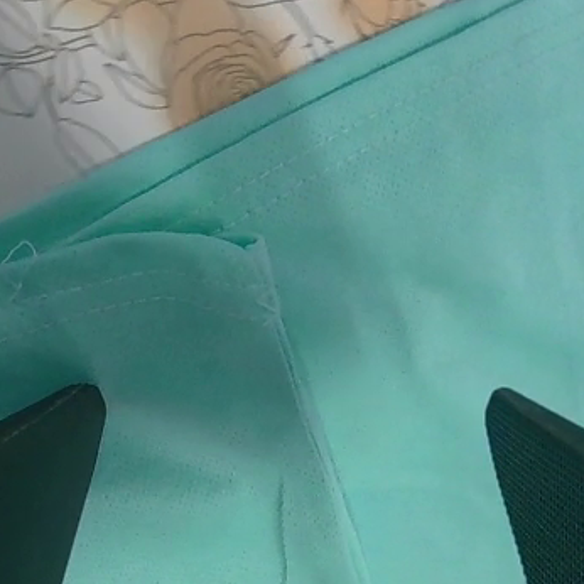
gripper has to go left to reach the fabric near <561, 191>?
A. Yes
B. No
Answer:
B.
Along the gripper's pointing direction, how far is the fingertip plane from the fabric near <561, 191>?
A. 37.2 centimeters
B. 10.9 centimeters
C. 5.9 centimeters
D. 20.2 centimeters
Answer:
C.
